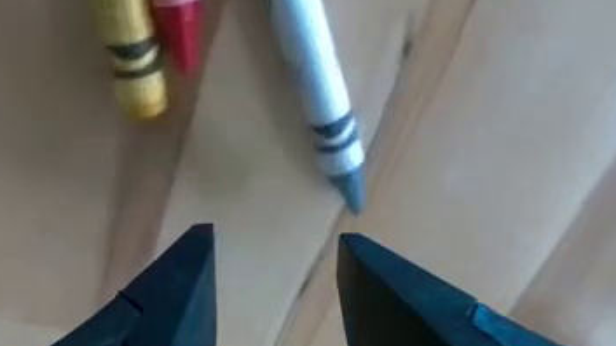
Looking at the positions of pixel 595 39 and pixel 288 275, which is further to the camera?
pixel 288 275

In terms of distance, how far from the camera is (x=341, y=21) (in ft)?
0.343

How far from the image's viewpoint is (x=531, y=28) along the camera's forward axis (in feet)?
0.362

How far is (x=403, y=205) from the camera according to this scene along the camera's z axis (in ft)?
0.418

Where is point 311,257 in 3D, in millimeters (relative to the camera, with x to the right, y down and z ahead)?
(0, 19, 132)

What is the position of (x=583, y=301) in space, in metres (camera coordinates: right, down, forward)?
(0.067, 0.032, 0.150)

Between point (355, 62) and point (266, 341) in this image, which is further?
point (266, 341)

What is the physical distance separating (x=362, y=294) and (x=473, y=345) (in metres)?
0.028

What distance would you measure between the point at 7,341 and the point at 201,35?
0.093 m

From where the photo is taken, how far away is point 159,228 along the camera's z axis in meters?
0.122

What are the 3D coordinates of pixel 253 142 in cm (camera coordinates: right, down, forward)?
(-1.1, -0.6, 11.4)

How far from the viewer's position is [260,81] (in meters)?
0.108

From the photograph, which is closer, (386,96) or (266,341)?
(386,96)

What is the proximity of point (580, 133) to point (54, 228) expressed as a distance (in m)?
0.113

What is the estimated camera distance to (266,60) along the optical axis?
0.106 m

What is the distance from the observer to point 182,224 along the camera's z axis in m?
0.122

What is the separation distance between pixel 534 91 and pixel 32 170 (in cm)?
10.3

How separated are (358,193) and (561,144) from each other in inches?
1.70

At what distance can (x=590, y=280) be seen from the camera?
146 mm

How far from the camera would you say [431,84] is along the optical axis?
0.113 metres

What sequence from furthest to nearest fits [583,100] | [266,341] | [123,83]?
[266,341] → [583,100] → [123,83]

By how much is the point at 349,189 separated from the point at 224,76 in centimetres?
3.6

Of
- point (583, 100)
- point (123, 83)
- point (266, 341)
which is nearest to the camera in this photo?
point (123, 83)
